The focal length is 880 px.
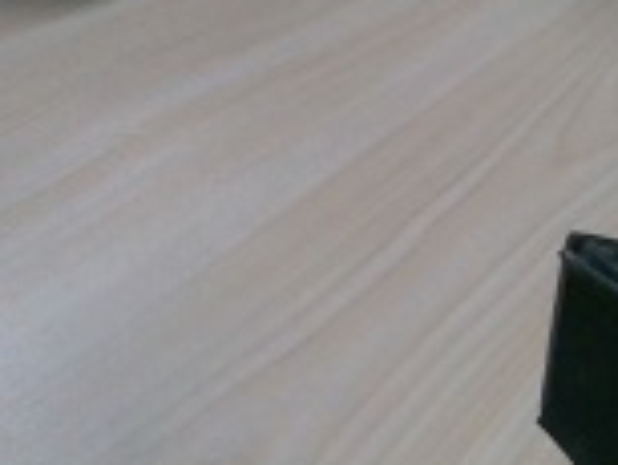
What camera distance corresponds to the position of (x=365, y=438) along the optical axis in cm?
19.0

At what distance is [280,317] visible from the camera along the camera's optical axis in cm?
19.9

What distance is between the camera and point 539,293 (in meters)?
0.235

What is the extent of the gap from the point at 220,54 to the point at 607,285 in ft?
0.551

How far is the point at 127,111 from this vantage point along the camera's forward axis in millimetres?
218

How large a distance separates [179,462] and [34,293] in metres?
0.047

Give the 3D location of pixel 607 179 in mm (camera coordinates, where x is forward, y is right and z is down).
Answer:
(273, 85, -15)

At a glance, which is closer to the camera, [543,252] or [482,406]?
[482,406]

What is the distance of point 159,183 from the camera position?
0.208m

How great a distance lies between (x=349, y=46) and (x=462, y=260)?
7.6 centimetres

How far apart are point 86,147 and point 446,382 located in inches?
3.93

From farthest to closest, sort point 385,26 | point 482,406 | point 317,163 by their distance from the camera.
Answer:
point 385,26 → point 317,163 → point 482,406

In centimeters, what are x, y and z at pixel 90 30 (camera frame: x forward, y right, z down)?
(23.0, -5.9, -5.4)

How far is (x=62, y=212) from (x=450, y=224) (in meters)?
0.101

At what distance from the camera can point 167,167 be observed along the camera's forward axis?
0.212 m

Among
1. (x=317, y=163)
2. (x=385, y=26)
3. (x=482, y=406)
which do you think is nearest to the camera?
(x=482, y=406)

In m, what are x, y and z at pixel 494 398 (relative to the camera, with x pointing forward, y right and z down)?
(0.209, 0.041, 0.038)

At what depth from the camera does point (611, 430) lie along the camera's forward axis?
0.310ft

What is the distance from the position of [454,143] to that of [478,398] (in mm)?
80

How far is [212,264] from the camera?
201mm

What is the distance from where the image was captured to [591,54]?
311mm

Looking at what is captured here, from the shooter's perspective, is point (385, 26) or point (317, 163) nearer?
point (317, 163)
